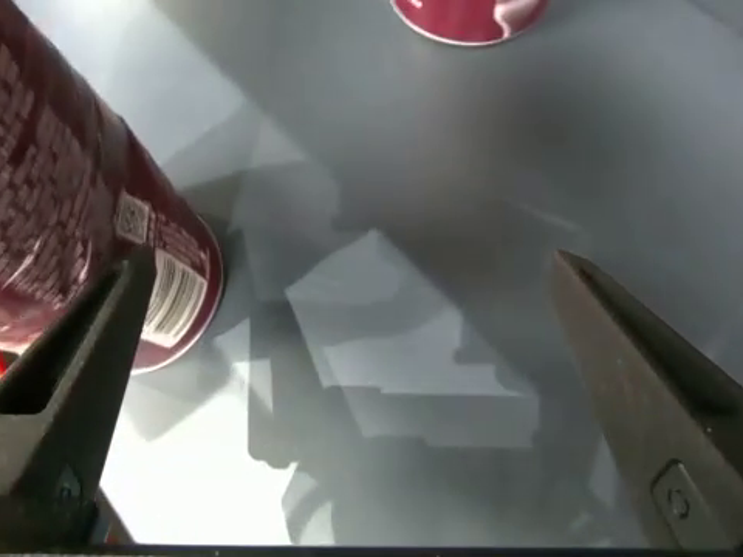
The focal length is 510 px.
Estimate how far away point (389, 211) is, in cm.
19.8
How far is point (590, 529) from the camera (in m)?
0.160
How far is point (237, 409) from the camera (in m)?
0.182
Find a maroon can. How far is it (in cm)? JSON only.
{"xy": [454, 25], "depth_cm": 20.7}
